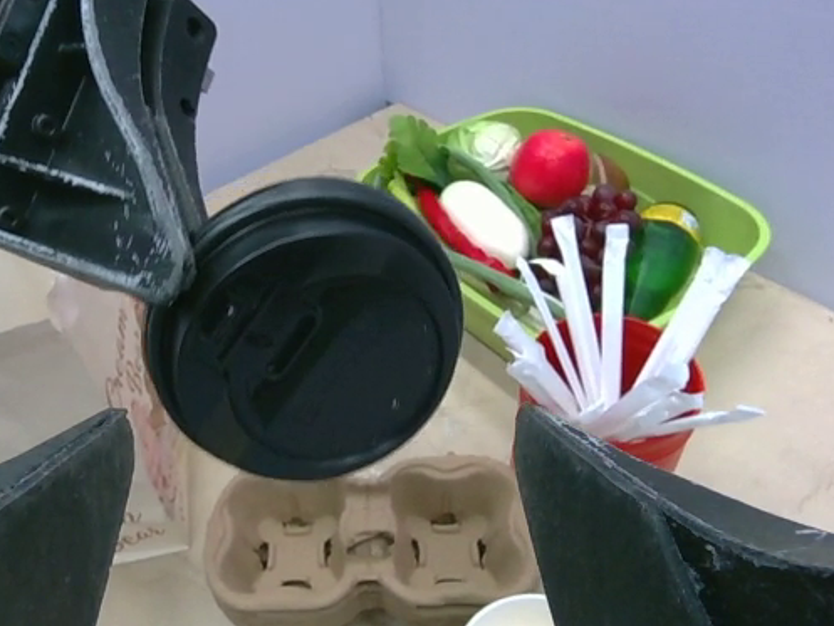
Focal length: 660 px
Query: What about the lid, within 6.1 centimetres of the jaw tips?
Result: yes
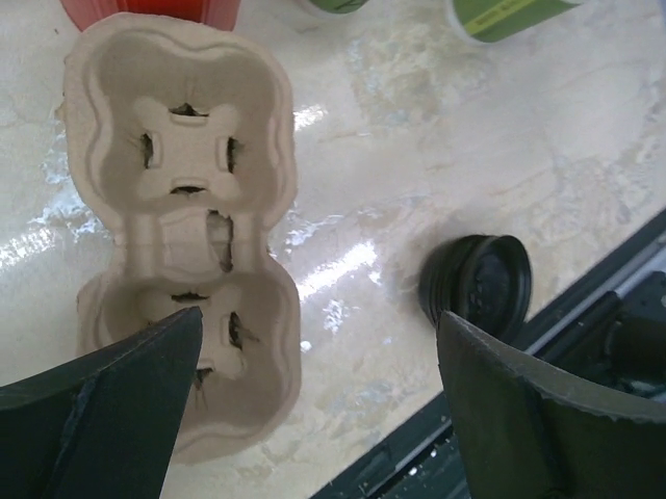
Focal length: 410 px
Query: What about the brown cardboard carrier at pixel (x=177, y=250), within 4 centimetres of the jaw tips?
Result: no
